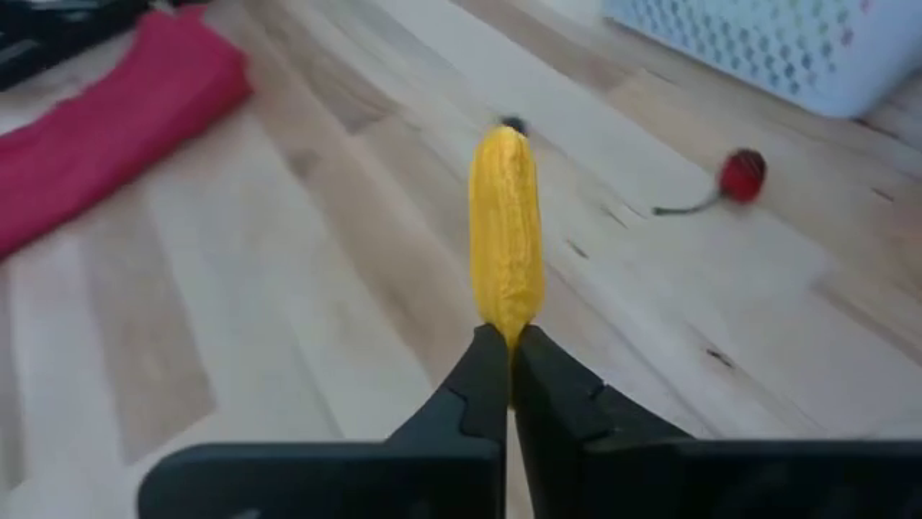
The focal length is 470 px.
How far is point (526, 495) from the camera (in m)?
0.176
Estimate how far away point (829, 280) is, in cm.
19.9
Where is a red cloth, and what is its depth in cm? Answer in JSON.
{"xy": [175, 85], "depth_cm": 31.8}
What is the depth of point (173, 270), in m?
0.265
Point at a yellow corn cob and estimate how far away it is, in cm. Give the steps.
Position in the image: (507, 267)
Edge pixels: (471, 239), (540, 235)
Size in pixels = √((540 − 471)² + (239 − 235)²) = 69 px
Real size ≈ 1.6 cm
Distance from the camera = focal length × real size ÷ size in pixels = 470 × 1.6 ÷ 69 = 10.9 cm
